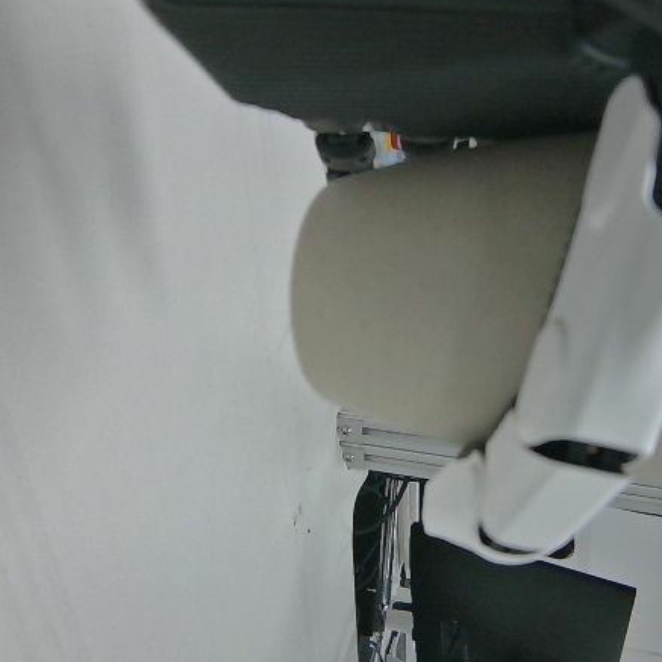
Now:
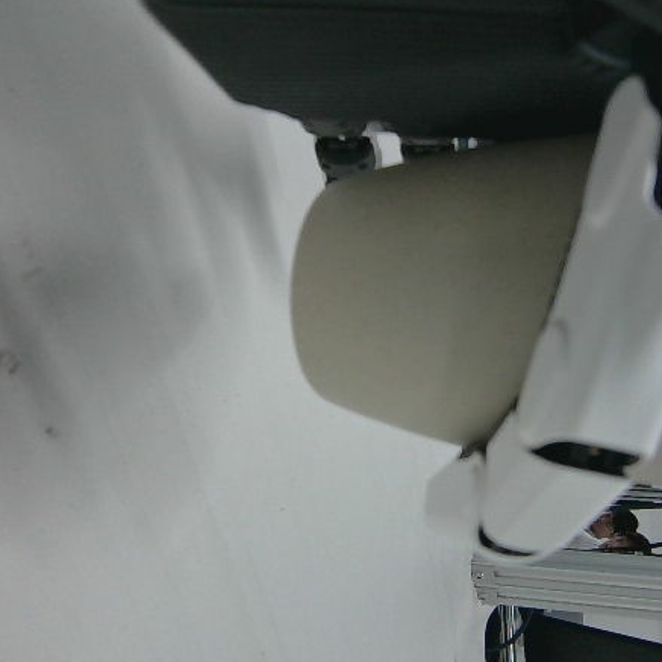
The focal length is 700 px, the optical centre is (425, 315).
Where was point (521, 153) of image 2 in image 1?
moved
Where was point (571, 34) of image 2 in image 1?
on the gripper
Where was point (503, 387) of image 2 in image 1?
moved
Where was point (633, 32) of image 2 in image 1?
on the gripper
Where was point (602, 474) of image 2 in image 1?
on the gripper
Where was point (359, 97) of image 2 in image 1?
on the gripper
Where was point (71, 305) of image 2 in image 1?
out of view
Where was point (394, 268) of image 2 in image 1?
moved
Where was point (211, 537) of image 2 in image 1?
out of view
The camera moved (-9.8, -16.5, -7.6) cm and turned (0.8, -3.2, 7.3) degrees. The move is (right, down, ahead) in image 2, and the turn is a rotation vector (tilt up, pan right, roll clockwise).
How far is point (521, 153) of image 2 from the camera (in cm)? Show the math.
In image 1: it moved, so can't triangulate
Depth by eye ~ 11.2 cm
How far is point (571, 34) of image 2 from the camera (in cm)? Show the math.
In image 1: it moves with the camera, so can't triangulate
Depth by eye ~ 7.5 cm
